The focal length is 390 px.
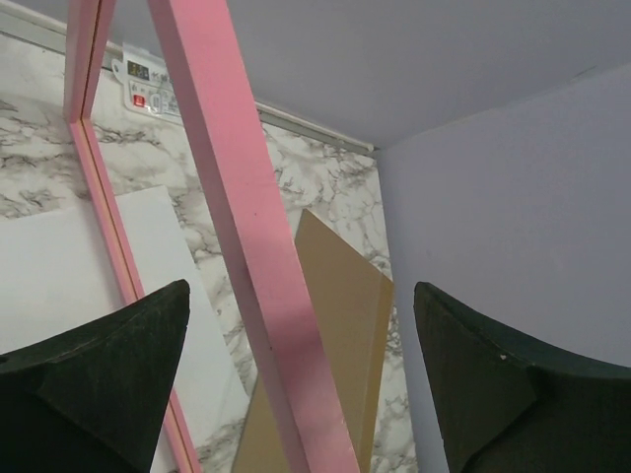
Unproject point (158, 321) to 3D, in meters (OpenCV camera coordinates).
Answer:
(-0.049, 0.025, 0.117)

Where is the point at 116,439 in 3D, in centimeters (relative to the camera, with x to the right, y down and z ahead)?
(-5.0, 4.9, 9.4)

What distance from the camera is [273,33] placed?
465mm

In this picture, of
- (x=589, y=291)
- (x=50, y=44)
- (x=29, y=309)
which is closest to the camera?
(x=29, y=309)

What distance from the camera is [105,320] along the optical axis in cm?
10.2

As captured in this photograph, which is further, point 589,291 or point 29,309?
point 589,291

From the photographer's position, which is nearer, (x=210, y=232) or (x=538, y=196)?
(x=210, y=232)

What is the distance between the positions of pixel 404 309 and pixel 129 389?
0.797m

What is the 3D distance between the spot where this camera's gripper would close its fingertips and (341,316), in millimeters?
551

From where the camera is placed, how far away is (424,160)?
2.790ft

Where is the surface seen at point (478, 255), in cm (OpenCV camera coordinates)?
(31.9, 2.9, 77.0)

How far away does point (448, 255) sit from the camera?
2.653ft

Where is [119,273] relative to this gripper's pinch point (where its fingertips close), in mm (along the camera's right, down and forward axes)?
(-198, 14, 246)

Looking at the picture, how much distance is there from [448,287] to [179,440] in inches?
23.13

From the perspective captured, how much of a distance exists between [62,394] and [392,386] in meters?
0.783

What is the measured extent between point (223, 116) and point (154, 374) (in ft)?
0.269

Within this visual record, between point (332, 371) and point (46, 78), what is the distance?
549mm

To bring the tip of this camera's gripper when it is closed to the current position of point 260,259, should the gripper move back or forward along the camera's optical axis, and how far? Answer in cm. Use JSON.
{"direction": "back", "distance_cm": 2.2}

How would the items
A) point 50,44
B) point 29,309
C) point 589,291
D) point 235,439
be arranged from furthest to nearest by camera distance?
point 589,291
point 235,439
point 50,44
point 29,309

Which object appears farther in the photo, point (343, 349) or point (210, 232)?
point (343, 349)

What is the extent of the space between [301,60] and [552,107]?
0.477 m

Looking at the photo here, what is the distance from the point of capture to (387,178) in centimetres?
89.8

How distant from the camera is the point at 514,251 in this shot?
0.729 metres

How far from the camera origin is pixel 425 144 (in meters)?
0.850

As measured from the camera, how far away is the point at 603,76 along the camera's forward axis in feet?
2.123

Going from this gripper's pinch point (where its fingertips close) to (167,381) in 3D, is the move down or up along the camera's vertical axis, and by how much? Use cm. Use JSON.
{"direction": "down", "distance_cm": 2.7}

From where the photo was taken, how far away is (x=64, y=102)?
1.194 ft
